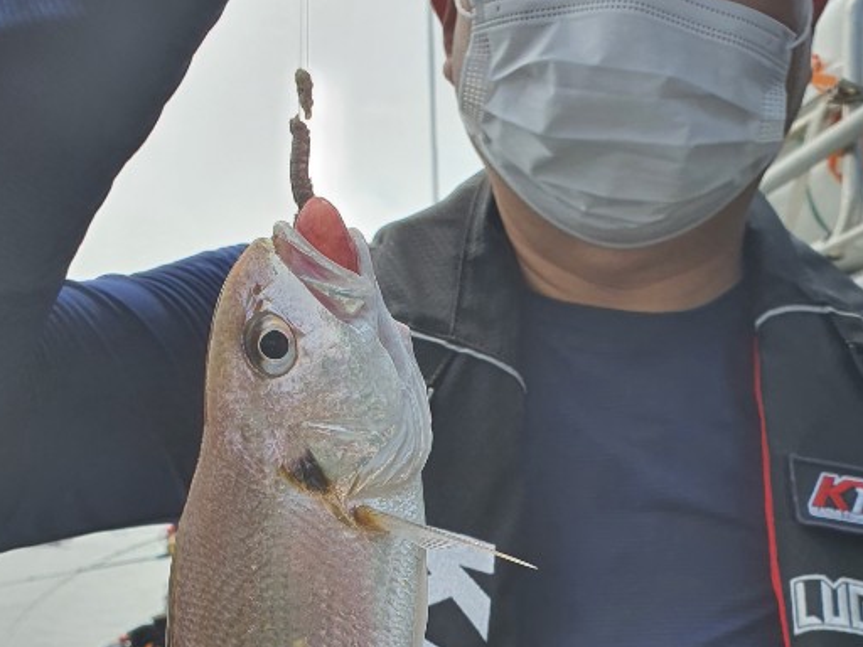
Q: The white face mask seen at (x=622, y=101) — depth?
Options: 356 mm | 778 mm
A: 778 mm
